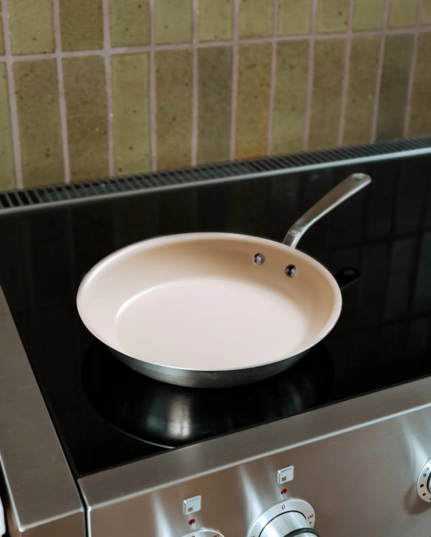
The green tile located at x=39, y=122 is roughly 0.05 meters across.
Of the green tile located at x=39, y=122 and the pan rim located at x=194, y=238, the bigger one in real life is the pan rim.
